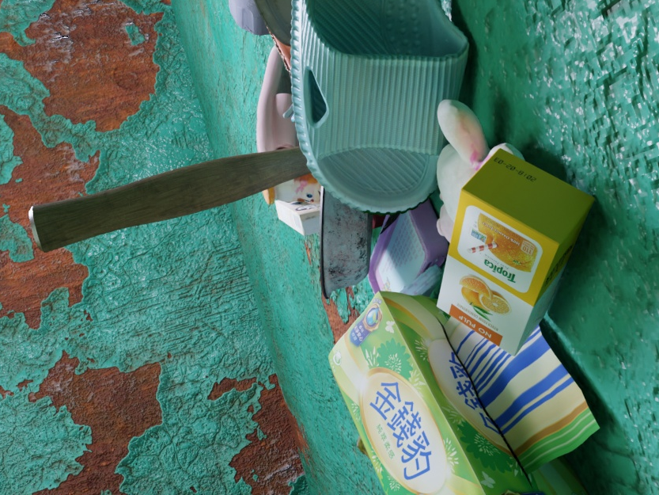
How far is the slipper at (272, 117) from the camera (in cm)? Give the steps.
Edges: (267, 59), (274, 199)
Real size parallel to the image plane ≈ 17.0 cm
Size in pixels = √((274 - 267)² + (199 - 59)²) = 140 px
Focal length ≈ 730 px
Depth = focal length × real size / size in pixels = 730 × 17.0 / 140 = 88.6 cm
